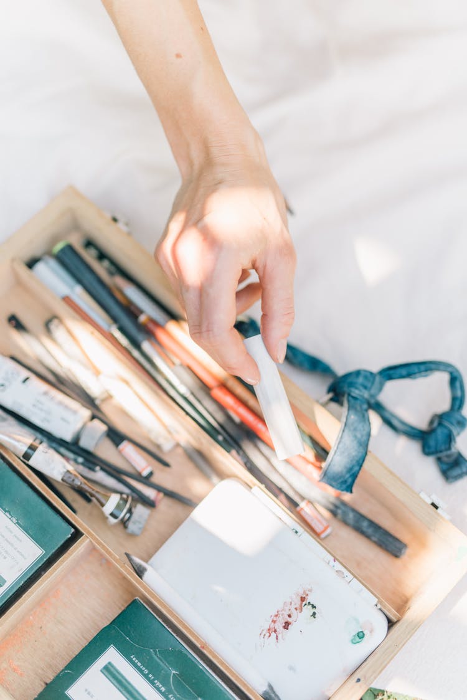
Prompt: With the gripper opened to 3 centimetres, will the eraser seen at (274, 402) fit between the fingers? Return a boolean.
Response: true

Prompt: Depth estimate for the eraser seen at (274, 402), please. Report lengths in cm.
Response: 57.3 centimetres.

